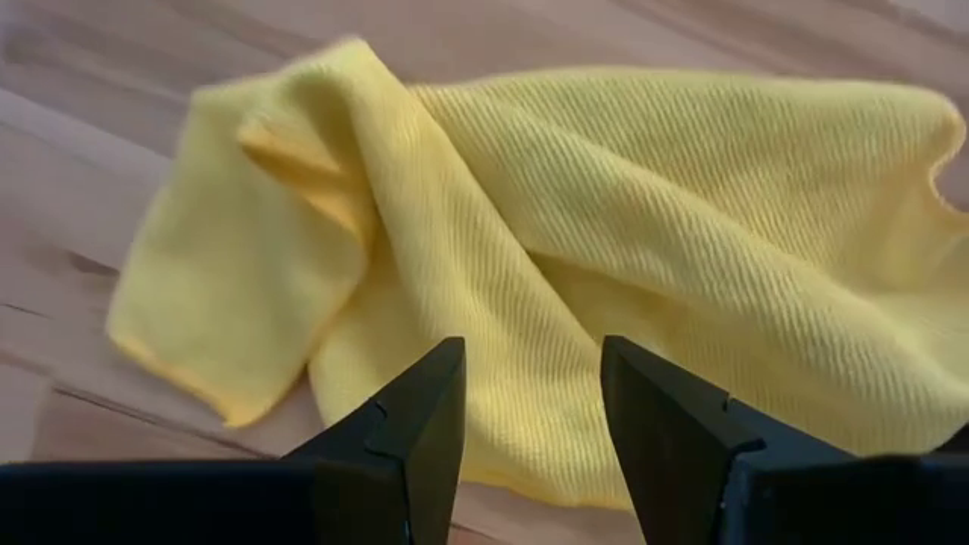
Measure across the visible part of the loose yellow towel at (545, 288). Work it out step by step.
True span: about 13.7 cm
Edges: (528, 495), (563, 70)
Apparent span = sqrt((563 - 528)^2 + (495 - 70)^2) = 426 px
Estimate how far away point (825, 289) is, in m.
0.140
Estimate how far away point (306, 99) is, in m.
0.116
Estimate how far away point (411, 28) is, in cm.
15.8
